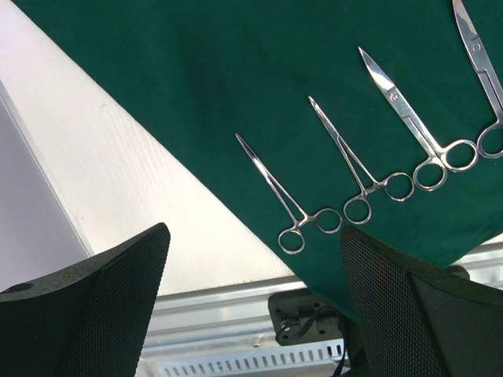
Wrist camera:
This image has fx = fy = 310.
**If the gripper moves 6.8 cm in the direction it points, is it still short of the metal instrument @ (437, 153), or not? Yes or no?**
yes

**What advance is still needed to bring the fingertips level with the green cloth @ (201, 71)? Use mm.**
137

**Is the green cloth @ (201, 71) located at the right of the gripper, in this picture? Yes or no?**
no

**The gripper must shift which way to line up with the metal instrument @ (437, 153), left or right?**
right

